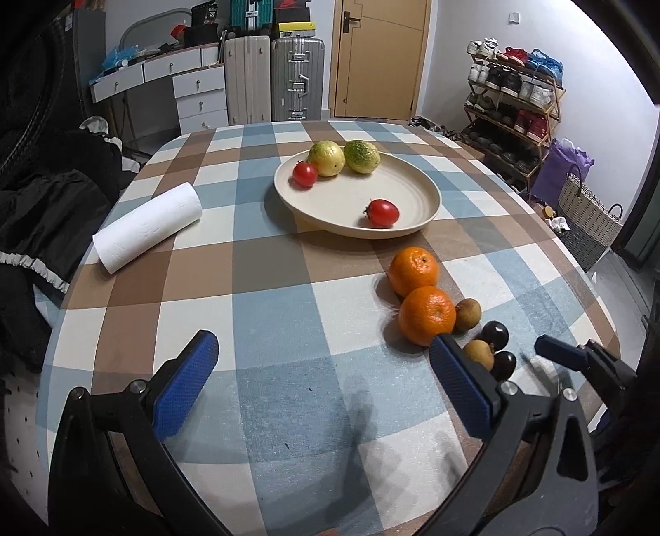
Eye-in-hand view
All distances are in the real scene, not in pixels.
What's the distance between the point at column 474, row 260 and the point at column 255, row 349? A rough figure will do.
About 27 cm
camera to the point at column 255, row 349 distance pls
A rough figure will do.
About 19 cm
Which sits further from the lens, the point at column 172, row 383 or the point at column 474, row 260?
The point at column 474, row 260
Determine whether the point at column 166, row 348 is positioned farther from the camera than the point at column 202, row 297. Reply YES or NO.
NO
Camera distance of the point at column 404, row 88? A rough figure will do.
About 225 cm
